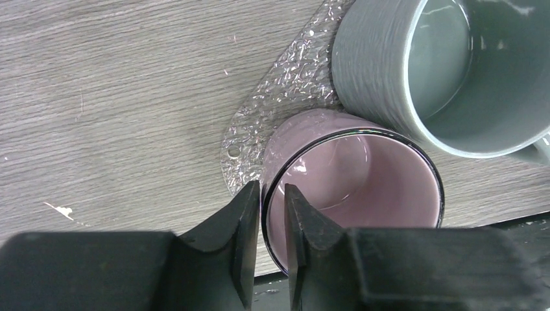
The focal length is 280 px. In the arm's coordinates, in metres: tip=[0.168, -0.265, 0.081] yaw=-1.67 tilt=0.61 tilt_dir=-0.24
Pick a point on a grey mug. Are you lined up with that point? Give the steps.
Grey mug: at (389, 71)
Where the gripper would land if lowered straight down: (268, 190)
Gap right in the picture ≈ 0.050 m
Gap up in the picture ≈ 0.060 m
Picture right, in the arm's axes = (cos(yaw), sin(yaw)) = (cos(-1.67), sin(-1.67)) = (-0.099, -0.995)
Picture up, in the arm's axes = (-sin(yaw), cos(yaw)) = (0.995, -0.099)
Move = gap right · picture right + gap up · picture up = 0.050 · (-0.099, -0.995) + 0.060 · (0.995, -0.099) = (0.055, -0.056) m
New position = tip + move = (0.168, -0.265) + (0.055, -0.056) = (0.223, -0.321) m
Length of the move = √(0.055² + (-0.056)²) = 0.078 m
Lined up (within 0.02 m)? 0.078 ≥ 0.02, so no
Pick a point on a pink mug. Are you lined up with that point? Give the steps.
Pink mug: at (357, 188)
Where the gripper would land if lowered straight down: (268, 190)
Gap right in the picture ≈ 0.066 m
Gap up in the picture ≈ -0.018 m
Picture right, in the arm's axes = (cos(yaw), sin(yaw)) = (cos(-1.67), sin(-1.67)) = (-0.099, -0.995)
Picture up, in the arm's axes = (-sin(yaw), cos(yaw)) = (0.995, -0.099)
Move = gap right · picture right + gap up · picture up = 0.066 · (-0.099, -0.995) + (-0.018) · (0.995, -0.099) = (-0.024, -0.064) m
New position = tip + move = (0.168, -0.265) + (-0.024, -0.064) = (0.144, -0.329) m
Length of the move = √((-0.024)² + (-0.064)²) = 0.068 m
Lined up (within 0.02 m)? 0.068 ≥ 0.02, so no
